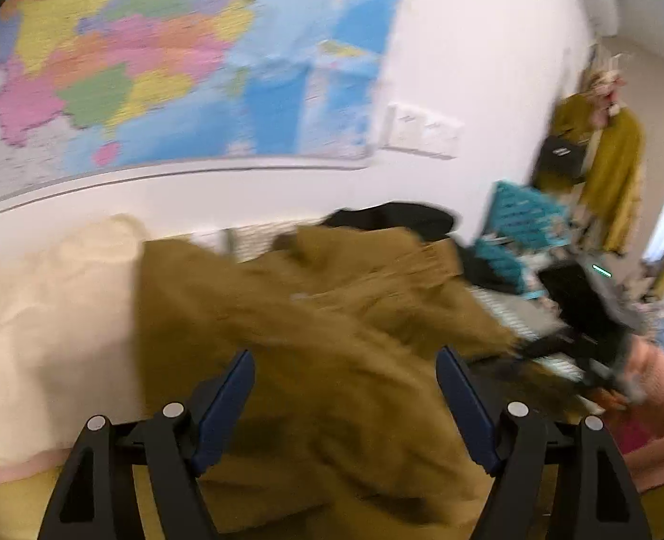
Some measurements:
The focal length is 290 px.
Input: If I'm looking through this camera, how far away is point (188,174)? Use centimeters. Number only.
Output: 33.7
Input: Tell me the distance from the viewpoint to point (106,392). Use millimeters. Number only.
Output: 149
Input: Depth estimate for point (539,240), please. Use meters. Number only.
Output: 0.771
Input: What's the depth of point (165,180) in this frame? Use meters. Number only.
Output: 0.322
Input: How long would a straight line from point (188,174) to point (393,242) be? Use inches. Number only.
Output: 12.0
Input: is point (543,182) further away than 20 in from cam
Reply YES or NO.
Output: YES
